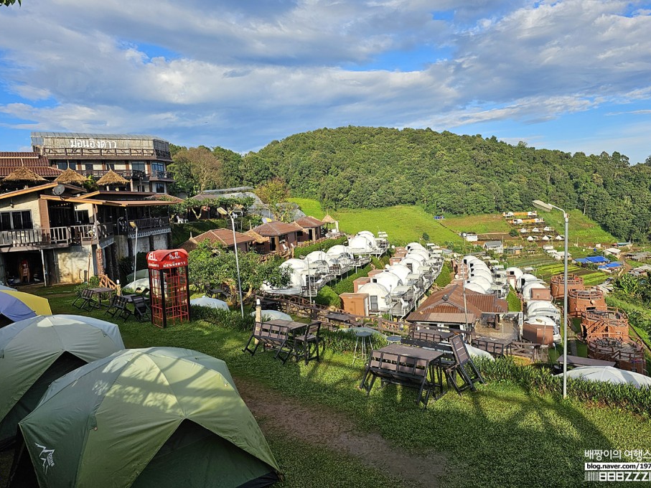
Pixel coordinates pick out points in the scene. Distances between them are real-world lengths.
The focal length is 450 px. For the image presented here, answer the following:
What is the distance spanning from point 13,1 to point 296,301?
873 inches

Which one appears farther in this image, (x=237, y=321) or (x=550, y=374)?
(x=237, y=321)

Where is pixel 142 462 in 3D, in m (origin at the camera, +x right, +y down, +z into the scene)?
(-2.32, 2.77, 5.76)

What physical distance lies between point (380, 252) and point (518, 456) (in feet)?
138

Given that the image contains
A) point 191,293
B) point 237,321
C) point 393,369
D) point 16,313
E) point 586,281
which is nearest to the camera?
point 393,369

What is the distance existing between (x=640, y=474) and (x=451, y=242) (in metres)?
61.9

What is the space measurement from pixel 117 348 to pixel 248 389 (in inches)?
113

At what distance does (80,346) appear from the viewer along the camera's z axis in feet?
28.6

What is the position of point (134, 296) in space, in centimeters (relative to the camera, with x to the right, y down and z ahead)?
(-684, 187, 1628)

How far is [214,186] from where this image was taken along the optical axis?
78.9 metres

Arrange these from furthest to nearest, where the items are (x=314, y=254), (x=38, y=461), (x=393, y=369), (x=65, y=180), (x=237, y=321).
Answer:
1. (x=314, y=254)
2. (x=65, y=180)
3. (x=237, y=321)
4. (x=393, y=369)
5. (x=38, y=461)

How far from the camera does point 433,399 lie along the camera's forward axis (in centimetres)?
865

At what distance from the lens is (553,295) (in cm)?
4172

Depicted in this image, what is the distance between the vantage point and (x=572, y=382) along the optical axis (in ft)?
28.5

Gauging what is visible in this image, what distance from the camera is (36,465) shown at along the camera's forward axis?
586cm

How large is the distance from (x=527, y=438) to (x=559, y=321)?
77.4 feet

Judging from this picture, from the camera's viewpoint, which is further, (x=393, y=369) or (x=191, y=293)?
(x=191, y=293)

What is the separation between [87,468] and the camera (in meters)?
5.56

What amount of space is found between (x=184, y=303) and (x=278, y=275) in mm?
7573

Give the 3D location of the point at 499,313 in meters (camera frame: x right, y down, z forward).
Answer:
(9.93, 3.96, 25.79)

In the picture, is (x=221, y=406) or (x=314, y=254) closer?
(x=221, y=406)

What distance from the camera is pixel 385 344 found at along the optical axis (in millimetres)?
12041

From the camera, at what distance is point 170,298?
15540mm
